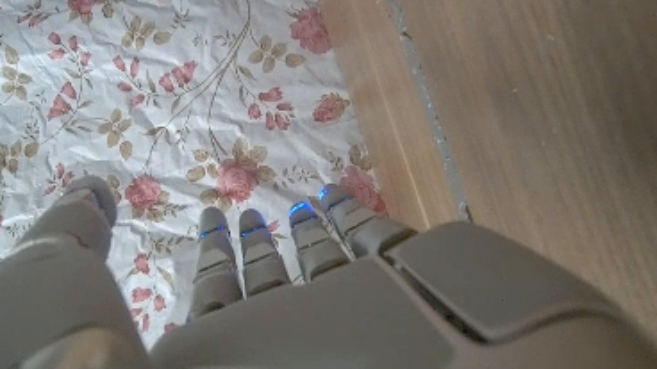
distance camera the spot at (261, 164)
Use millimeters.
509 millimeters.
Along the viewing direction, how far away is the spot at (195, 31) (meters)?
0.519 meters.
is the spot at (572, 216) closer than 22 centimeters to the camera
Yep.
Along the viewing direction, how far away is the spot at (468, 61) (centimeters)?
20.4 centimeters.
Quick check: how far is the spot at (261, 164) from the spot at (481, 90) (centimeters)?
34.5 centimeters.
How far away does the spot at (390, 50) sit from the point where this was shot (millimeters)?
311 millimeters.
